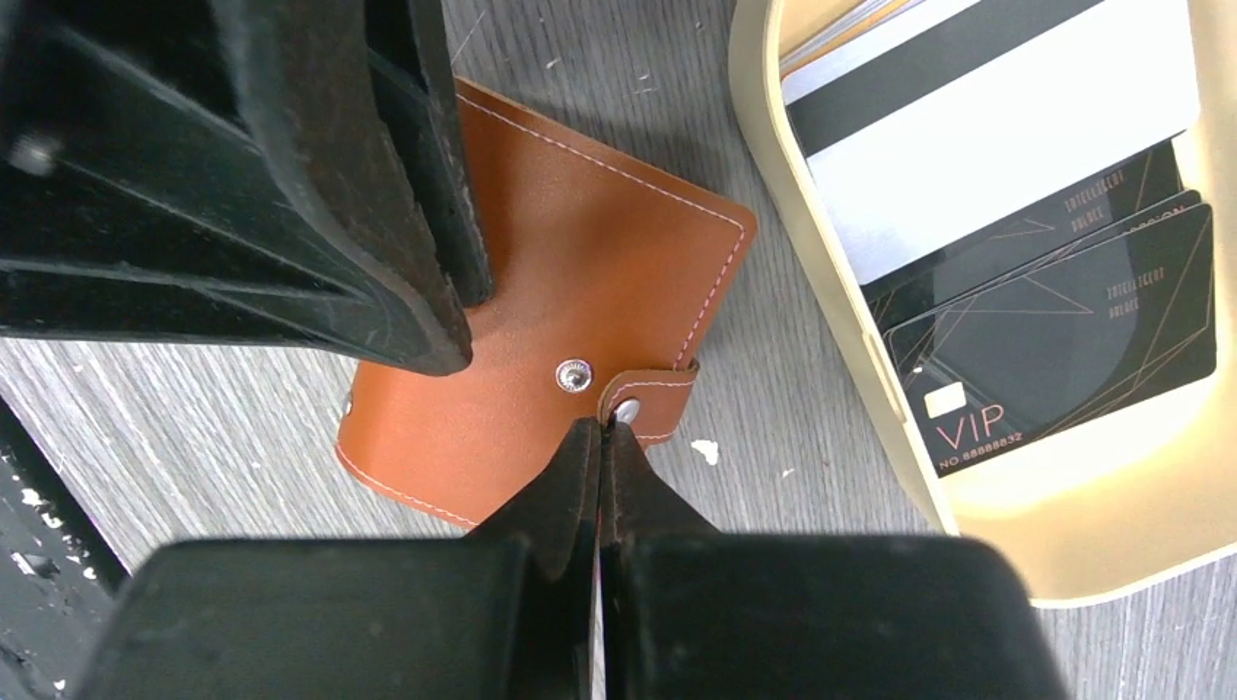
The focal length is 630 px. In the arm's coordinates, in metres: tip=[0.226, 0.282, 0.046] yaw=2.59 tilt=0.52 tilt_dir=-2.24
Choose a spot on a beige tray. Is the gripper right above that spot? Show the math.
Beige tray: pixel (1102, 503)
Where the gripper would land: (592, 386)
Gap right in the image: about 0.150 m
Gap up in the image: about -0.037 m
Image right, in the arm's axes = (cos(yaw), sin(yaw)) = (cos(2.59), sin(2.59)) = (-0.852, 0.524)
Image up, in the arm's axes = (-sin(yaw), cos(yaw)) = (-0.524, -0.852)
Move = gap right * image right + gap up * image up = 0.150 * (-0.852, 0.524) + (-0.037) * (-0.524, -0.852) = (-0.108, 0.110) m
New position = tip + move = (0.226, 0.282) + (-0.108, 0.110) = (0.118, 0.392) m
Distance to move = sqrt((-0.108)^2 + 0.110^2) = 0.154 m
Lined up (within 0.02 m)? 0.154 >= 0.02, so no
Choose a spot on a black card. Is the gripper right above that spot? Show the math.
Black card: pixel (1084, 336)
Where the gripper would land: (592, 386)
Gap right in the image: about 0.134 m
Gap up in the image: about 0.015 m
Image right, in the arm's axes = (cos(yaw), sin(yaw)) = (cos(2.59), sin(2.59)) = (-0.852, 0.524)
Image up, in the arm's axes = (-sin(yaw), cos(yaw)) = (-0.524, -0.852)
Move = gap right * image right + gap up * image up = 0.134 * (-0.852, 0.524) + 0.015 * (-0.524, -0.852) = (-0.122, 0.057) m
New position = tip + move = (0.226, 0.282) + (-0.122, 0.057) = (0.104, 0.339) m
Distance to move = sqrt((-0.122)^2 + 0.057^2) = 0.135 m
Lined up (within 0.02 m)? 0.135 >= 0.02, so no
